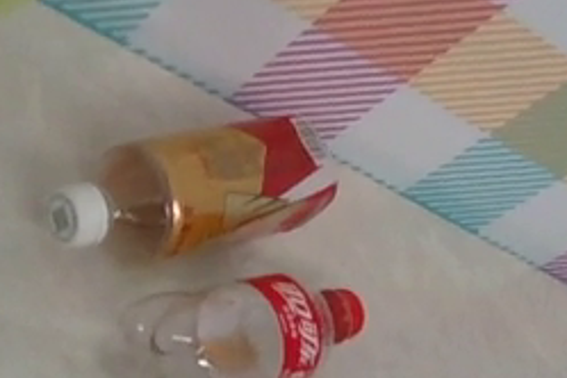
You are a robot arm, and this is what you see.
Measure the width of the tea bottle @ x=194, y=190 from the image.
6.2 centimetres.
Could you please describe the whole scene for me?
Two plastic bottles are lying on their sides on a pale surface. One has a white cap and a loose yellow and red label, while the other is clear with a red cap and a red label. Beside them is a fabric or covering with colourful striped and plain patches.
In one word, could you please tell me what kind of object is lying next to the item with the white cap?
Bottle
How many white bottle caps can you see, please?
There is one white bottle cap.
